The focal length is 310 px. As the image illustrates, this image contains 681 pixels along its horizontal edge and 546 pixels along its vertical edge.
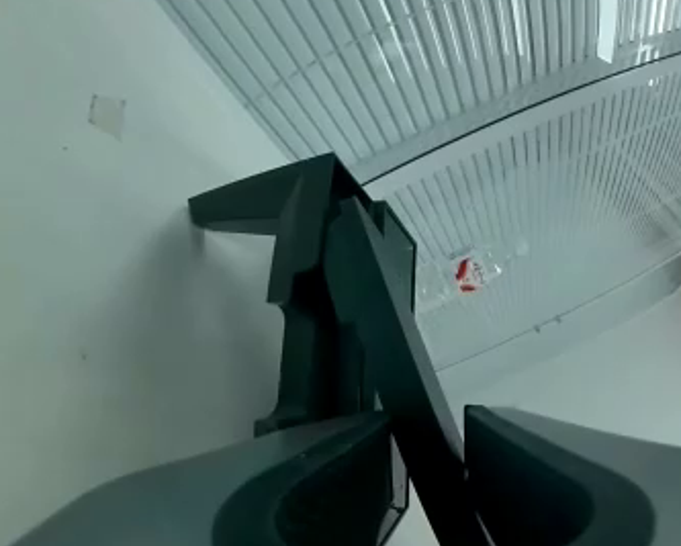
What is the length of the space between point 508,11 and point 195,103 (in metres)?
0.334

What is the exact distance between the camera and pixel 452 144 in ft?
1.151

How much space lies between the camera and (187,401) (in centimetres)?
12.8

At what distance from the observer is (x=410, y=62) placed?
300 mm

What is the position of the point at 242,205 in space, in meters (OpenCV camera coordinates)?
(-0.046, -0.031, 0.143)

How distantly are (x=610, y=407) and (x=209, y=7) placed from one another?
267.8cm

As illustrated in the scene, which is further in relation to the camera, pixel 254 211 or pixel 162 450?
pixel 254 211

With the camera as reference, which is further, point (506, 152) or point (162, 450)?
point (506, 152)

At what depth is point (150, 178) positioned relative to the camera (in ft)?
0.513

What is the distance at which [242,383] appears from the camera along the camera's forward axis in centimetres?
16.1

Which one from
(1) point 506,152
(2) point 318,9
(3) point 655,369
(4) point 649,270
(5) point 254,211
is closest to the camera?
(5) point 254,211

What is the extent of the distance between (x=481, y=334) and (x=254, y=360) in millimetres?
1021

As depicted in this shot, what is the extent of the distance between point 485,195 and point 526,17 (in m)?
0.292

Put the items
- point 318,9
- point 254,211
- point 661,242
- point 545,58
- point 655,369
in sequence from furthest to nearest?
point 655,369 > point 661,242 > point 545,58 > point 318,9 > point 254,211

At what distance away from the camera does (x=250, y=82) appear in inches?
12.04

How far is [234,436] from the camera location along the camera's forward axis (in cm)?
13.9

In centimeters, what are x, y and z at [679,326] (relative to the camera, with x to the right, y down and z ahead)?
(254.1, 45.7, 144.8)

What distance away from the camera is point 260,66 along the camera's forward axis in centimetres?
29.2

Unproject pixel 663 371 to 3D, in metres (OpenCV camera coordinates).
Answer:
(2.303, 0.781, 1.427)

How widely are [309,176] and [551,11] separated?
382mm

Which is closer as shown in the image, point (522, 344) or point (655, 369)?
point (522, 344)

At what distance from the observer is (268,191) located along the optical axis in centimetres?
13.5
